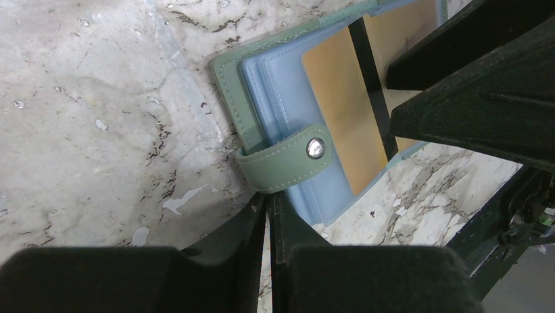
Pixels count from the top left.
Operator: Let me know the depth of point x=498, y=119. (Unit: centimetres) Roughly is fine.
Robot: I'd estimate 11 centimetres.
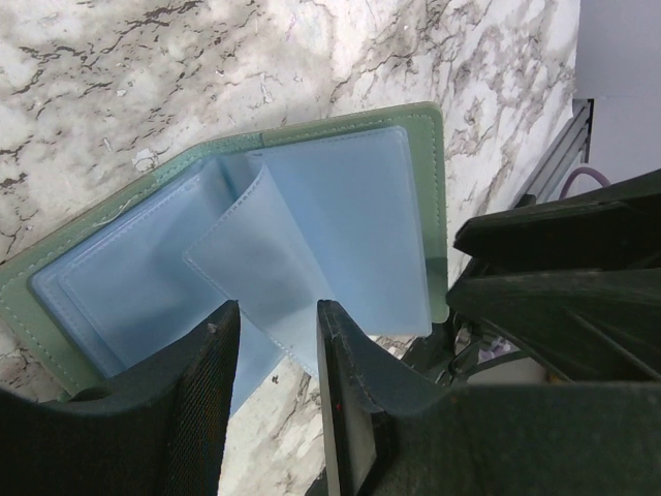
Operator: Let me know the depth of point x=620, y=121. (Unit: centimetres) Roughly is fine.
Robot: I'd estimate 59 centimetres.
